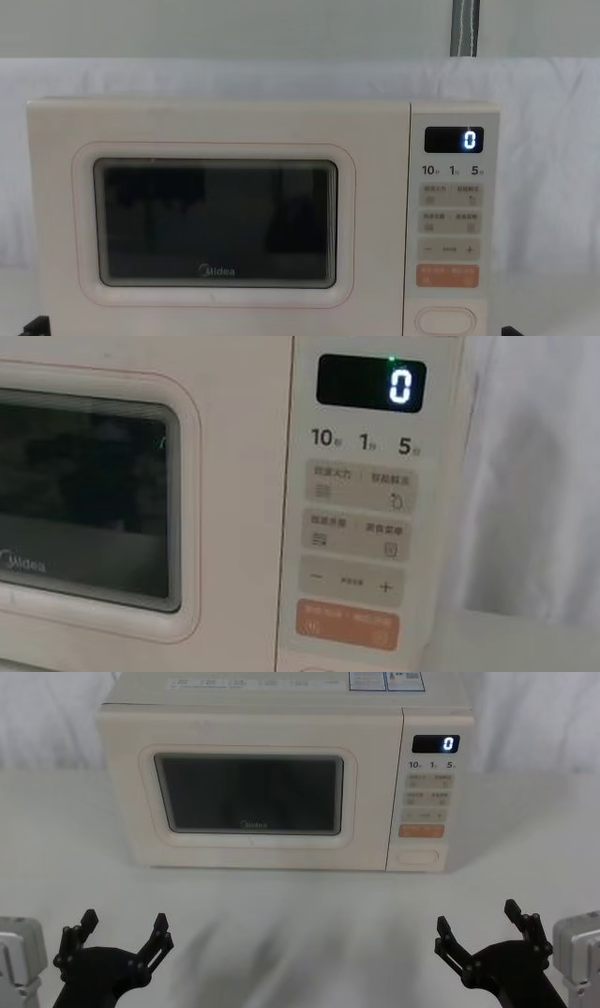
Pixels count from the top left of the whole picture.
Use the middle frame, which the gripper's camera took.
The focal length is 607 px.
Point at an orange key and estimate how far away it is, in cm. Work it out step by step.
Location: (349, 626)
Edges: (297, 616), (397, 633)
Span in pixels = sqrt((397 - 297)**2 + (633 - 616)**2) = 101 px
Physical span ~ 5.7 cm
Distance from the camera = focal length * physical span / span in pixels = 607 * 5.7 / 101 = 34.3 cm
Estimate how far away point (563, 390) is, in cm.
58.5
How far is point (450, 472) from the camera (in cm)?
31.7
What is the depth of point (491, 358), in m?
0.590
